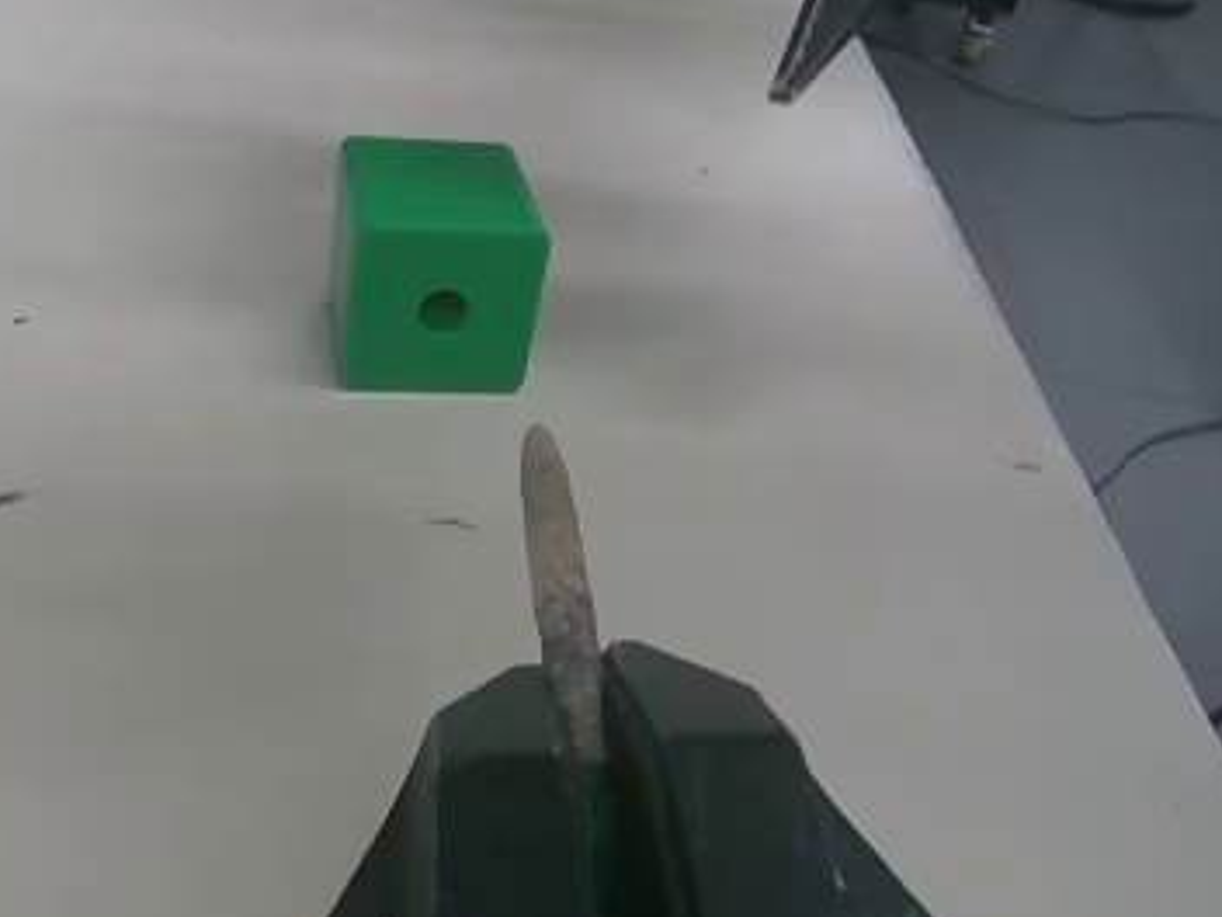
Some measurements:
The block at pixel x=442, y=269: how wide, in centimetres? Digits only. 3.1
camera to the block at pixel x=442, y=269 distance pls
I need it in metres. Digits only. 0.199
